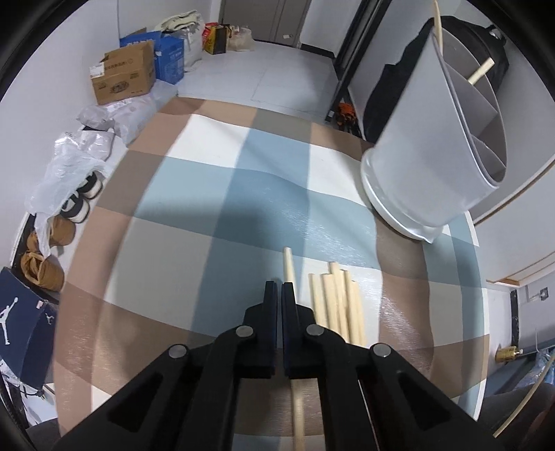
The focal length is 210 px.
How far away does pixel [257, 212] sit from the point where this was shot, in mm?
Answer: around 152 millimetres
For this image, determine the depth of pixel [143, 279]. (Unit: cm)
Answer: around 11 centimetres
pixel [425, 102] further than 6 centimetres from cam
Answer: yep
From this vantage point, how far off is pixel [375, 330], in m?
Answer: around 0.13 metres
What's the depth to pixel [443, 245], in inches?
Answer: around 7 inches
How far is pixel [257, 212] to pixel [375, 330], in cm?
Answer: around 12 centimetres
